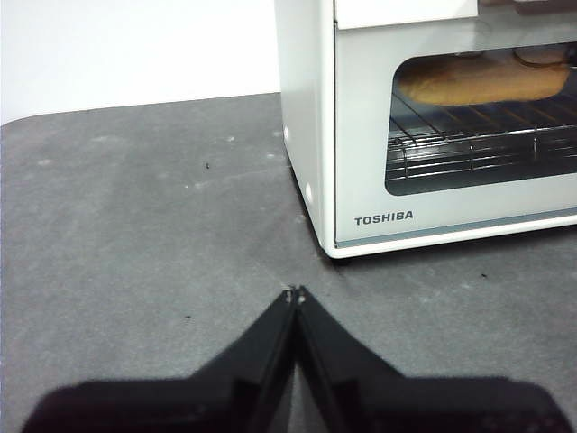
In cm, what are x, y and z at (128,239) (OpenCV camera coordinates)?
(-15.0, 2.0, 36.9)

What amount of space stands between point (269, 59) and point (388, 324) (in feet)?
1.831

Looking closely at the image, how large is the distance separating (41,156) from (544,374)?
600 mm

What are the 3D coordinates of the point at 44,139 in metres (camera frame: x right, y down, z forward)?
(-0.367, -0.114, 0.603)

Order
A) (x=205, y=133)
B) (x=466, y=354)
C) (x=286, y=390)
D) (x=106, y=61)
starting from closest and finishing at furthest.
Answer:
(x=286, y=390) → (x=466, y=354) → (x=205, y=133) → (x=106, y=61)

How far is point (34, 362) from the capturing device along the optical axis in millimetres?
261

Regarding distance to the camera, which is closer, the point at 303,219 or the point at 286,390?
the point at 286,390

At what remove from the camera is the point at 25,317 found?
29.5 centimetres

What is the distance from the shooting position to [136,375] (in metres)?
0.249

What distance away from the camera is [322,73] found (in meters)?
0.221

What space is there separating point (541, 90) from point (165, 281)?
0.293 meters

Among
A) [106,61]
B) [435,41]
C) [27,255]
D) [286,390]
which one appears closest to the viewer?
[286,390]

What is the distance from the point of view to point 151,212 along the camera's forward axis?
1.336 ft

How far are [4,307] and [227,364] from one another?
11.93 inches

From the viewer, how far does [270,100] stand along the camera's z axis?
2.242 ft

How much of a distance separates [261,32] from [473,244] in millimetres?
512

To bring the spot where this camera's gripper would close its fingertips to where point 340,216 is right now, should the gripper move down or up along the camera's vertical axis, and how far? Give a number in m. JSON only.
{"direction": "up", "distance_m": 0.030}

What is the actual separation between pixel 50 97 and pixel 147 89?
15.8 cm

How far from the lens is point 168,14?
2.111 feet

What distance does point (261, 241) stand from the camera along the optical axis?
35.3 cm

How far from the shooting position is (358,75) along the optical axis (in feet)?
0.732

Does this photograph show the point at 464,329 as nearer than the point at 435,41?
No

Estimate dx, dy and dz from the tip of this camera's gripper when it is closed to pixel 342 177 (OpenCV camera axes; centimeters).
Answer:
(2.9, -5.5, 13.6)

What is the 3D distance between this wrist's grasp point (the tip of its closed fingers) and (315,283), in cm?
18.4

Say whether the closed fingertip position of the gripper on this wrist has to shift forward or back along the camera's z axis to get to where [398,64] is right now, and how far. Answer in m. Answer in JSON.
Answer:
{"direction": "forward", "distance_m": 0.099}

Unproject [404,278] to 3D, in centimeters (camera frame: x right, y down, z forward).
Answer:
(8.1, 4.6, 30.4)
